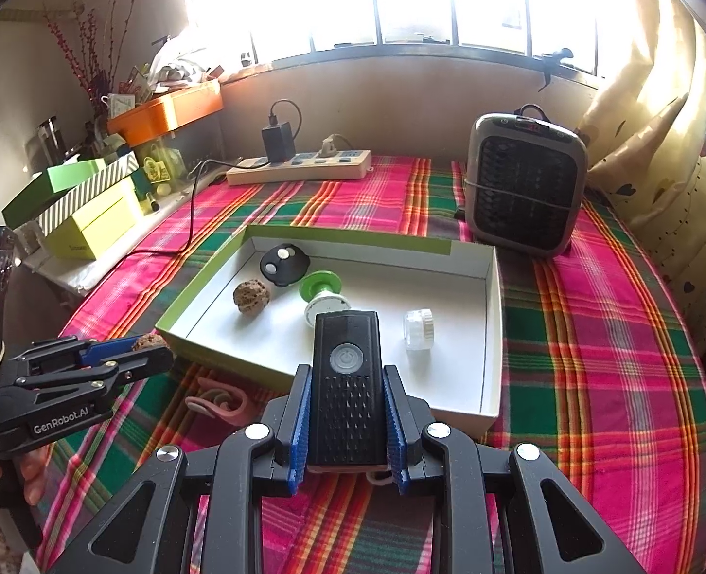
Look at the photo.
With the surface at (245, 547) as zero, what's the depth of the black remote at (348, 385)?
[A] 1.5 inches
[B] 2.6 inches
B
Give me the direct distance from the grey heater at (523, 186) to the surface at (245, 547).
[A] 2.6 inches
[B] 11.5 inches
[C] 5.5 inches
B
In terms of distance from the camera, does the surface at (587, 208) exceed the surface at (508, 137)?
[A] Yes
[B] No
A
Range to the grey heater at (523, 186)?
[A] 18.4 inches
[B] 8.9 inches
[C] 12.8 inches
B
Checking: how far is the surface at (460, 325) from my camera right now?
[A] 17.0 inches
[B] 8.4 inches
B
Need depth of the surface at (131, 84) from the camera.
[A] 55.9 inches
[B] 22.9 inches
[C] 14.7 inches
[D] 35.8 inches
C
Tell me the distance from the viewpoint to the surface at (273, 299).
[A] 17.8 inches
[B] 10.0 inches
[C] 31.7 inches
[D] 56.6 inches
B
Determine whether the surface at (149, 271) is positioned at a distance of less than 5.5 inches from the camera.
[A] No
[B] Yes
A
